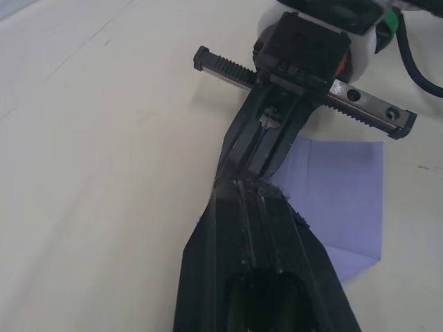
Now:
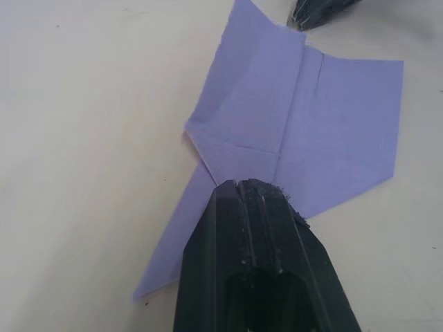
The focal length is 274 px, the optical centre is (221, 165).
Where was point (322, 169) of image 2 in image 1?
hidden
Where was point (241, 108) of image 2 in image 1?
hidden
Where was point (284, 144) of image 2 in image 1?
hidden
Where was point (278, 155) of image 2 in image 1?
hidden
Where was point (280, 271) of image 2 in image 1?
on the gripper
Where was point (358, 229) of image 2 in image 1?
[359, 302]
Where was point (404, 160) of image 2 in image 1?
[395, 230]
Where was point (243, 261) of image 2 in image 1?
on the gripper
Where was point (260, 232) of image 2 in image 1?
on the gripper
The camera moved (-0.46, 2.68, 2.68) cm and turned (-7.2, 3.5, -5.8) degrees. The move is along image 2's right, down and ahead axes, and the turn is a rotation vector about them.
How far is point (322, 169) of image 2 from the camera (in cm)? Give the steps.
Same point in image 1: hidden, so can't triangulate
Estimated depth ≈ 11.1 cm
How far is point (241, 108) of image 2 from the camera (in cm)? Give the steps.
Same point in image 1: hidden, so can't triangulate
Estimated depth ≈ 11.8 cm
